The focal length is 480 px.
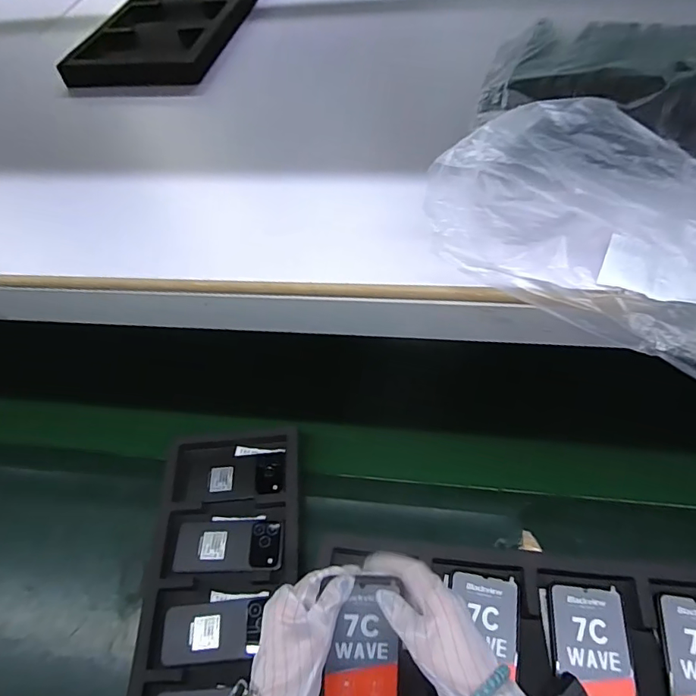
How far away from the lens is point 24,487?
84.1 cm

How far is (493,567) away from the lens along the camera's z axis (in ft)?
1.737

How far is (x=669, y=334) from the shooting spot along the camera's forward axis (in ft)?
1.217

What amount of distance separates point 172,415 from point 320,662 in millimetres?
582

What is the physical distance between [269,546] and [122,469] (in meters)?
0.333

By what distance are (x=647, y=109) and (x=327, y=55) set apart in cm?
64.8

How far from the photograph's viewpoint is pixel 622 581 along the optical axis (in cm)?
50.5

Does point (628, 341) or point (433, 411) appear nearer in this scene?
point (628, 341)

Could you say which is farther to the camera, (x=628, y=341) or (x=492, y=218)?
(x=492, y=218)

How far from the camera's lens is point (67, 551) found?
73.9cm

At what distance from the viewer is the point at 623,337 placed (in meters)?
0.378

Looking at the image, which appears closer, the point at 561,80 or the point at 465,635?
the point at 465,635

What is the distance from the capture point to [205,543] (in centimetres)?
70.2

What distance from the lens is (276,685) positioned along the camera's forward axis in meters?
0.369

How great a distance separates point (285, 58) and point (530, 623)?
94.2 cm

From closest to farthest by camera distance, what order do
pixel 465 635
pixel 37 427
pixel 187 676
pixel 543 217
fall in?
pixel 465 635
pixel 543 217
pixel 187 676
pixel 37 427

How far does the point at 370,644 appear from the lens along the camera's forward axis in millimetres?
435

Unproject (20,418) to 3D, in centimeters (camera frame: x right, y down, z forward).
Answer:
(-61.0, 13.5, 89.3)

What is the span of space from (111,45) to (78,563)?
2.720 feet

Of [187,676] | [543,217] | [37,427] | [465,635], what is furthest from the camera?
[37,427]

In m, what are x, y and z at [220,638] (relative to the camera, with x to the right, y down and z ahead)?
(-0.173, 0.397, 0.618)

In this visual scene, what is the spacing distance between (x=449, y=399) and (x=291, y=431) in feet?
1.004

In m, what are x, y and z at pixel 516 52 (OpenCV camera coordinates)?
(0.179, -0.308, 0.546)
